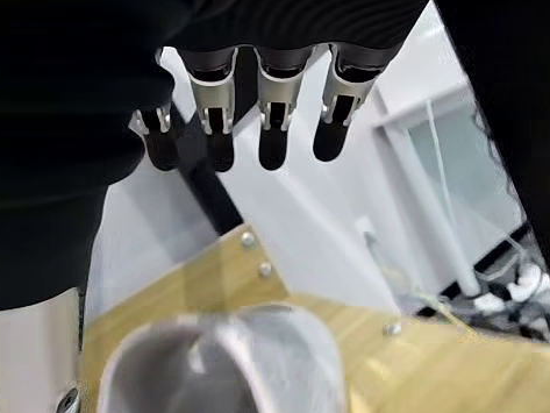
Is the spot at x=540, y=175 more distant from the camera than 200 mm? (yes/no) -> No
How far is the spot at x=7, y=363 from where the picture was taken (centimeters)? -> 6.3 cm
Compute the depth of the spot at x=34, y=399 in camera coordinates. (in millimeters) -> 69 mm
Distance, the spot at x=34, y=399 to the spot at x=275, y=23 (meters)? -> 0.091 m
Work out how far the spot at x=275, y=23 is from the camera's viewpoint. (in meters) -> 0.078 m
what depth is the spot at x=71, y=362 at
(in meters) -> 0.074 m
